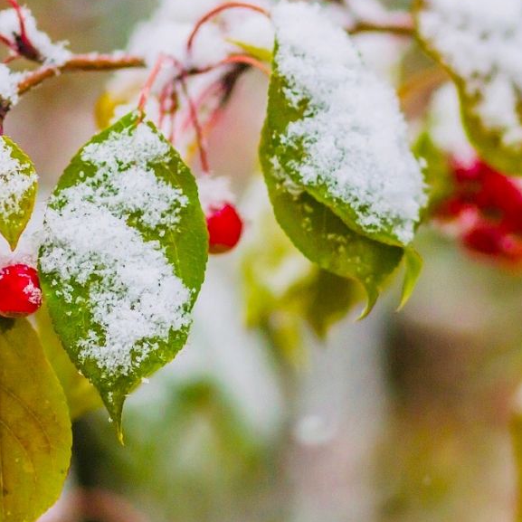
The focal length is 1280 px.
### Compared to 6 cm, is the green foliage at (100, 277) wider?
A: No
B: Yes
A: No

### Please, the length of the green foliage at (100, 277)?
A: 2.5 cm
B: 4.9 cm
B: 4.9 cm

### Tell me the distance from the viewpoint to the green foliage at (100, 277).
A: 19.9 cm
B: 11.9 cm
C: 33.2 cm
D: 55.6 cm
A: 19.9 cm

